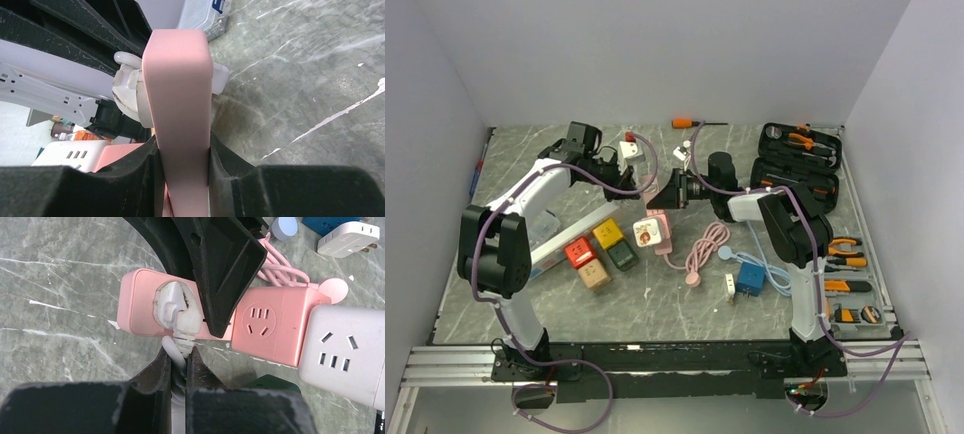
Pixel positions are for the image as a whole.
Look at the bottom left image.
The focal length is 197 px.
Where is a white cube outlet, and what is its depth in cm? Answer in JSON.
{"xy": [350, 353], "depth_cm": 11.4}
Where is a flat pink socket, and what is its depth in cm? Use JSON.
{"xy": [136, 303], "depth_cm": 12.2}
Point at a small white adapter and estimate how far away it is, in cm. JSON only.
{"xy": [347, 237], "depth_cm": 27.4}
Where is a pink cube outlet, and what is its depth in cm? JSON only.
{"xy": [273, 325], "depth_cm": 15.0}
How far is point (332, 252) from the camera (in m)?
0.32
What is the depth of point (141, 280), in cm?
12.3
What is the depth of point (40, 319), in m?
0.27
